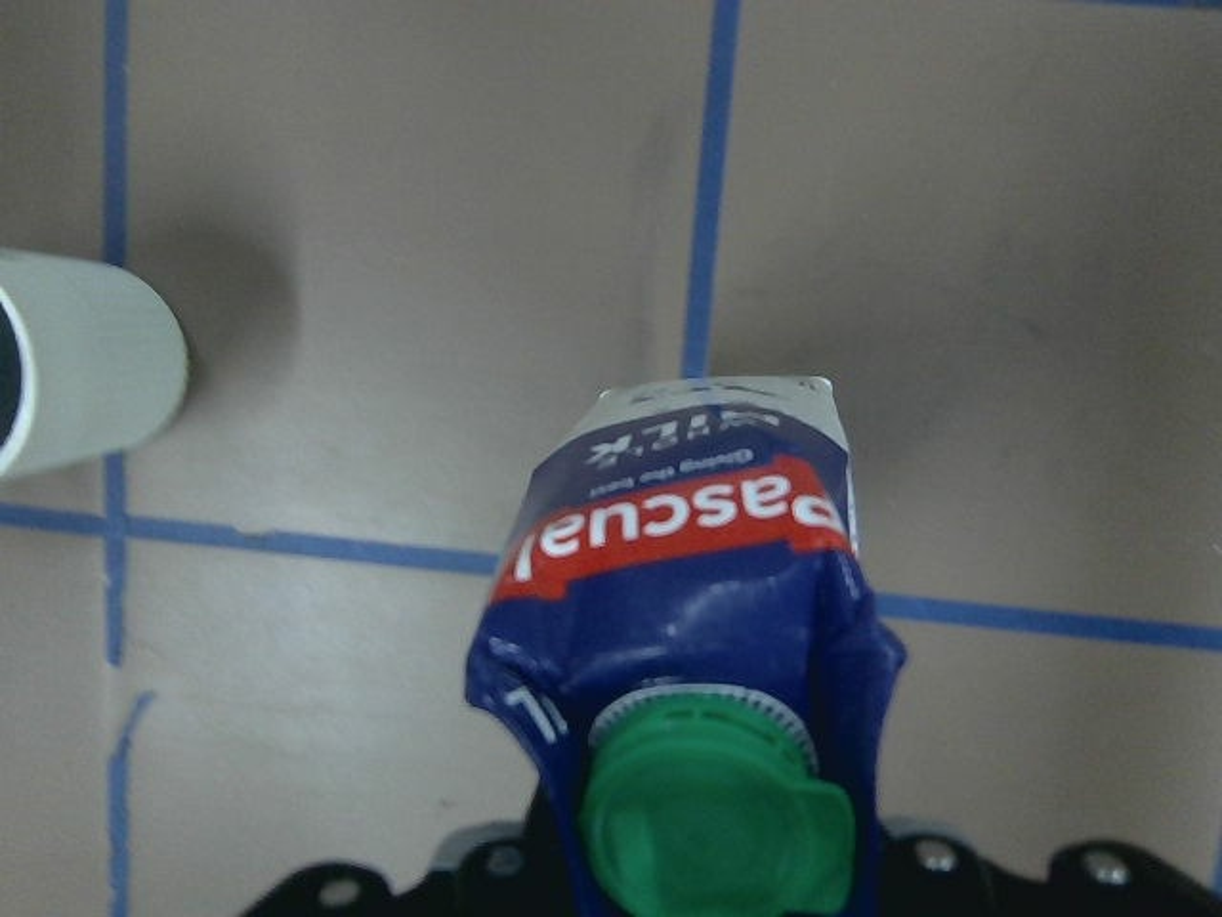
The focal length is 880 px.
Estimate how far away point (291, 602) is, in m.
0.383
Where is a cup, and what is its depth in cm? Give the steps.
Pixel: (90, 342)
Endpoints: (93, 262), (93, 457)
Span in pixels = 457 - 262 = 195 px
Actual span ≈ 7.3 cm
Depth = focal length · actual span / span in pixels = 880 · 7.3 / 195 = 32.9 cm
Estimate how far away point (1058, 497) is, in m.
0.349
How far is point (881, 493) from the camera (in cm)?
35.5
